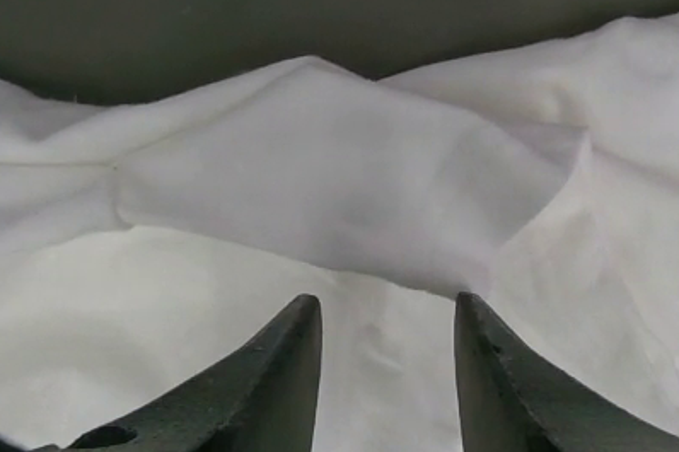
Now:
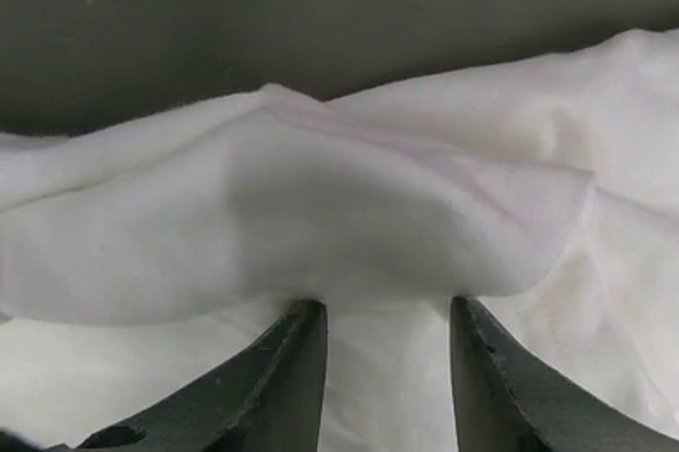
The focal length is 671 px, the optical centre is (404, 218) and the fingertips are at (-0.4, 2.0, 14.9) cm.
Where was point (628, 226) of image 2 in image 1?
[625, 183]
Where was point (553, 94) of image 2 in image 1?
[553, 71]
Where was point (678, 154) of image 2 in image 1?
[666, 120]
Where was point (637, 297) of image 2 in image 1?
[634, 249]
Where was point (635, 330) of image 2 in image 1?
[633, 279]
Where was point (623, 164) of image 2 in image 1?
[617, 129]
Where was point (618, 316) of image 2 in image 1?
[616, 268]
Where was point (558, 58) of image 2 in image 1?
[558, 43]
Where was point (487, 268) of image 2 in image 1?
[490, 213]
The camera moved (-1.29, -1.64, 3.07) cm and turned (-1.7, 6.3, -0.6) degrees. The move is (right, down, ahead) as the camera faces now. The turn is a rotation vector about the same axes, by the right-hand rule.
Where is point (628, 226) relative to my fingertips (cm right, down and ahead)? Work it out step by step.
In image 1: (625, 183)
Lens distortion: small
Without the rotation = (625, 183) rotated by (1.7, -6.3, 0.6) degrees = (547, 166)
Shift in x = 547 - 628 = -81 px
Pixels from centre = 547 - 404 = 143 px
Depth = (focal length * move right - pixels from centre * move ahead) / shift = (671 * (-1.29) - 143 * 3.07) / (-81) = (-865.59 - 439.01) / (-81) = -1304.6 / (-81) = 16.1 cm
Right of the camera = (x - centre x) * depth / focal length = (628 - 404) * 16.1 / 671 = 5.4 cm
Down from the camera = (y - centre y) * depth / focal length = (226 - 218) * 16.1 / 671 = 0.2 cm
From the fingertips = (right, down, depth) - fingertips = (5.4, 0.2, 16.1) - (-0.4, 2.0, 14.9) = (5.8, -1.8, 1.2) cm
Between the fingers? no
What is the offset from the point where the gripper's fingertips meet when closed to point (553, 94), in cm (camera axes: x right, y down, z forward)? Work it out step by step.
In image 1: (553, 71)
Lens distortion: small
Without the rotation = (553, 71) rotated by (1.7, -6.3, 0.6) degrees = (479, 54)
Shift in x = 479 - 553 = -74 px
Pixels from centre = 479 - 404 = 75 px
Depth = (focal length * move right - pixels from centre * move ahead) / shift = (671 * (-1.29) - 75 * 3.07) / (-74) = (-865.59 - 230.25) / (-74) = -1095.84 / (-74) = 14.8 cm
Right of the camera = (x - centre x) * depth / focal length = (553 - 404) * 14.8 / 671 = 3.3 cm
Down from the camera = (y - centre y) * depth / focal length = (94 - 218) * 14.8 / 671 = -2.7 cm
From the fingertips = (right, down, depth) - fingertips = (3.3, -2.7, 14.8) - (-0.4, 2.0, 14.9) = (3.7, -4.7, -0.1) cm
Between the fingers? no
